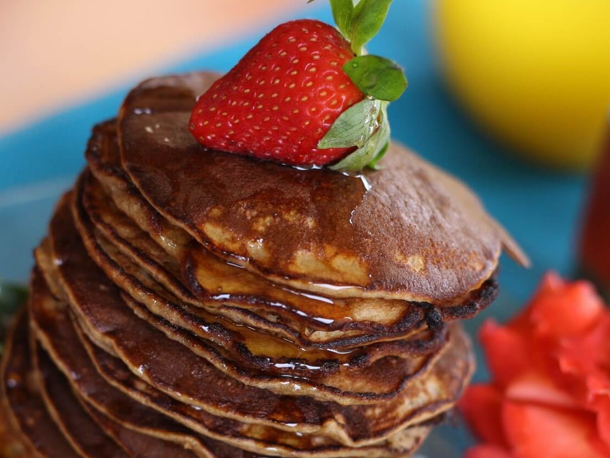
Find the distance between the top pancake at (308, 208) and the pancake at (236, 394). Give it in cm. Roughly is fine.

approximately 4 cm

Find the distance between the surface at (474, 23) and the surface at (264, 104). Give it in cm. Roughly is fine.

approximately 23 cm

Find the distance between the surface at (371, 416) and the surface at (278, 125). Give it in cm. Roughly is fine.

approximately 7 cm

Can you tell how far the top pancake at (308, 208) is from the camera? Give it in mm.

approximately 307 mm

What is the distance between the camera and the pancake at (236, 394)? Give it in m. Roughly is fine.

approximately 0.32 m

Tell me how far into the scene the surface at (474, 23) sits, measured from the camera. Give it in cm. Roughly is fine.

approximately 51 cm

